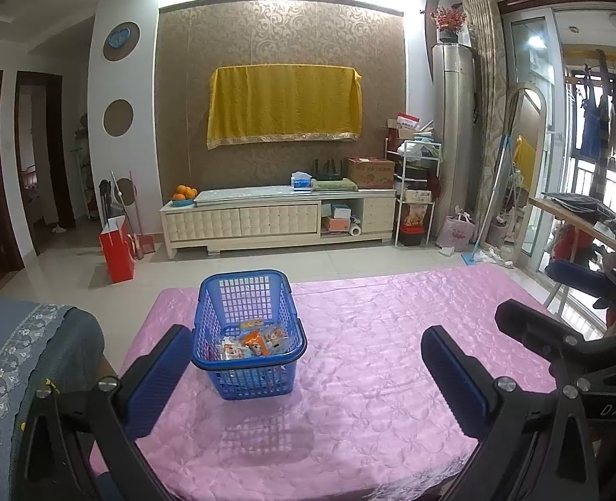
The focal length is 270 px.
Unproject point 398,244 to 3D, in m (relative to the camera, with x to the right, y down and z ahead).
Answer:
(0.713, -0.049, 2.042)

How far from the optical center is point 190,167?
1899 millimetres

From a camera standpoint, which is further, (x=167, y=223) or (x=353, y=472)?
(x=167, y=223)

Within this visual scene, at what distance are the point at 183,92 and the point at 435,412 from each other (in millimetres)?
2269

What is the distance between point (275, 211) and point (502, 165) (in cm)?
183.2

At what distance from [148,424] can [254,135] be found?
1.989 meters

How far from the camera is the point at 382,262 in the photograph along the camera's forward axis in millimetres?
1788

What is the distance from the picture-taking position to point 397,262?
1791 mm

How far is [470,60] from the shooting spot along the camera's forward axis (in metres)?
1.460

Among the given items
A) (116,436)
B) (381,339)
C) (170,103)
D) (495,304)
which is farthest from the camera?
(170,103)

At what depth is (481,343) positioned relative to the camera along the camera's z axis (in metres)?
0.505

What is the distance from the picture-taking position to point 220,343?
48.6 centimetres

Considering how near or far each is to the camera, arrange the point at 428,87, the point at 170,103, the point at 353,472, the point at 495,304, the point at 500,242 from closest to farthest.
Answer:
1. the point at 353,472
2. the point at 495,304
3. the point at 170,103
4. the point at 428,87
5. the point at 500,242

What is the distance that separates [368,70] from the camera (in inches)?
69.91

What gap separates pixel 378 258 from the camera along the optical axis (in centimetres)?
184.2

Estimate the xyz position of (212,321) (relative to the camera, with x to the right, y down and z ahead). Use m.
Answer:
(-0.197, 0.147, 0.519)

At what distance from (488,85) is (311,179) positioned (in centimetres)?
168.2

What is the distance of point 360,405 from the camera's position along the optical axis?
0.402 m

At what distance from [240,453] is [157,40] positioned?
2474 mm

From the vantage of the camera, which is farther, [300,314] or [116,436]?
[300,314]

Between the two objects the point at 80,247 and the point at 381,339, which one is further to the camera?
the point at 80,247

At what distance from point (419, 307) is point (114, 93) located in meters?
2.436

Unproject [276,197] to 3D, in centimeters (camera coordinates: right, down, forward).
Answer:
(-20.9, -35.3, 175.6)
